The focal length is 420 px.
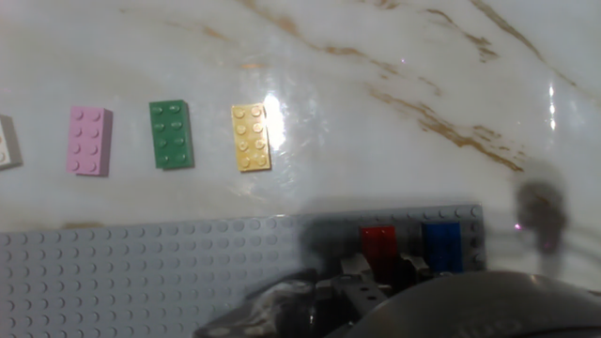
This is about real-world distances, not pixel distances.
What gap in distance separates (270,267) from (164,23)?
5.22 inches

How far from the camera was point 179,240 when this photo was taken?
0.210 m

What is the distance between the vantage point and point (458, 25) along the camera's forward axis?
0.219 m

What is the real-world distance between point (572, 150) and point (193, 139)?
0.636ft

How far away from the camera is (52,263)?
0.679 ft

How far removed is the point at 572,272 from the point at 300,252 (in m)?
0.141

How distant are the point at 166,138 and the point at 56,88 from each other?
0.062 meters

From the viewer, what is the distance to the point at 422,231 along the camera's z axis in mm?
214

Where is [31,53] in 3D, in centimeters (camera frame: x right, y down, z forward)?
(-13.6, -5.8, 21.0)

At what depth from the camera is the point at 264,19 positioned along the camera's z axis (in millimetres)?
215

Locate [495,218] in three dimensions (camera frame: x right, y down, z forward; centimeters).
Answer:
(9.6, 2.4, 21.8)

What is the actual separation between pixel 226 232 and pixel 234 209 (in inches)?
0.46

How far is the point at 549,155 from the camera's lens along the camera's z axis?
0.220 meters

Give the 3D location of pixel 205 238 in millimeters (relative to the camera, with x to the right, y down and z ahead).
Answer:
(-50, 33, 210)

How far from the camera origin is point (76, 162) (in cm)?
20.1

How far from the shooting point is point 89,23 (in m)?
0.212

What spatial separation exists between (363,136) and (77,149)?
0.453ft

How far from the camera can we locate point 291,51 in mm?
216
